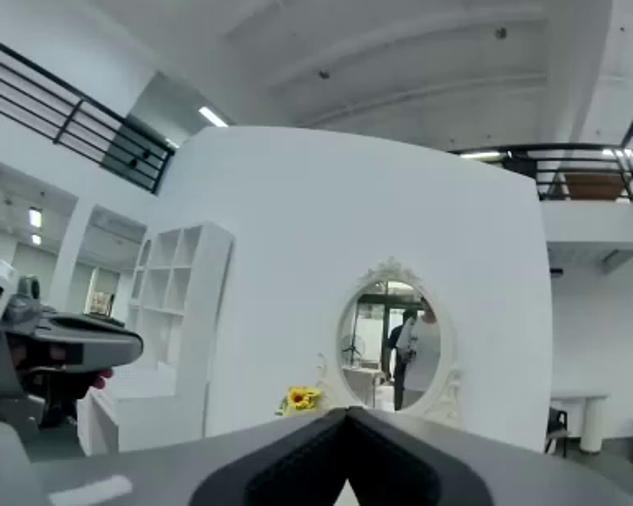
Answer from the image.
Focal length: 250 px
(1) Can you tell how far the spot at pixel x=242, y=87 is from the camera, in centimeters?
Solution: 434.1
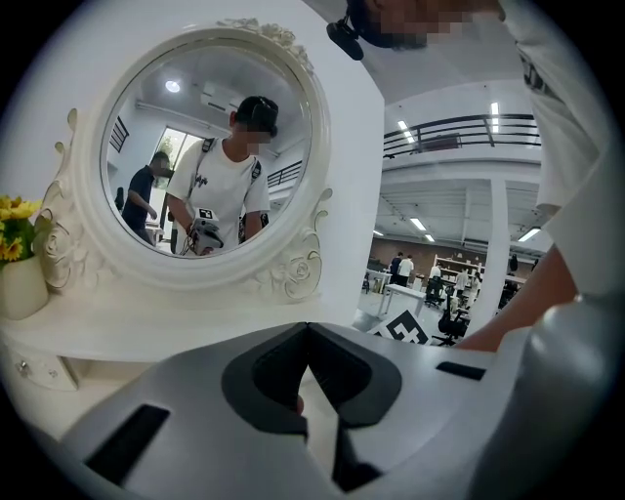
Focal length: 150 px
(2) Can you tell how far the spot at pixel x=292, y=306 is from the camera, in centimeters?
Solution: 36.6
